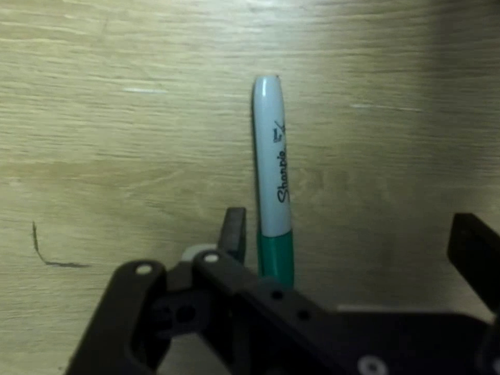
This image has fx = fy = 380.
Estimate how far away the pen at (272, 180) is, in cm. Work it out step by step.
Real size ≈ 1.6 cm
Edge pixels: (257, 181), (287, 180)
Size in the image = sqrt((287 - 257)^2 + (181 - 180)^2) = 30 px
Distance from the camera = focal length * real size / size in the image = 380 * 1.6 / 30 = 20.3 cm
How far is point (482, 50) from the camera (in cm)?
21.0
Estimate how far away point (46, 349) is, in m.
0.25
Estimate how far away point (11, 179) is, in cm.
21.4
